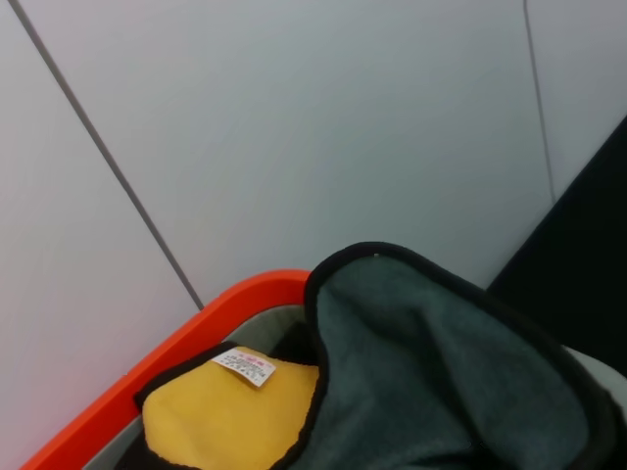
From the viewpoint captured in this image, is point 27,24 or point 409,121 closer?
point 27,24

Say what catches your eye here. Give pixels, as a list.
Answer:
- towel (230, 416)

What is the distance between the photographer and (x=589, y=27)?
2.097 feet

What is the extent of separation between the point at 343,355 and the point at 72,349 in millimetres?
171

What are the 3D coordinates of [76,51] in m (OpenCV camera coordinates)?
(-0.129, -0.105, 0.339)

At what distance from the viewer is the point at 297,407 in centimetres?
37.5

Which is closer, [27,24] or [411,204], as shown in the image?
[27,24]

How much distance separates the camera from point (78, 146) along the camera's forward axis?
354 millimetres

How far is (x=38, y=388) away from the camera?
37.3 centimetres

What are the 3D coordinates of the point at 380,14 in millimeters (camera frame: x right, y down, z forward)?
(57, -173, 463)

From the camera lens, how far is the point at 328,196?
477mm

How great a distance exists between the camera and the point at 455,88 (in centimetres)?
53.2

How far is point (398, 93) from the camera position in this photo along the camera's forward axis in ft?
1.614

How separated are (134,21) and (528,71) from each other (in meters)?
0.400

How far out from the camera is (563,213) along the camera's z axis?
657mm

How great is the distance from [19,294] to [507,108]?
461mm

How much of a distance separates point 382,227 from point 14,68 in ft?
1.018
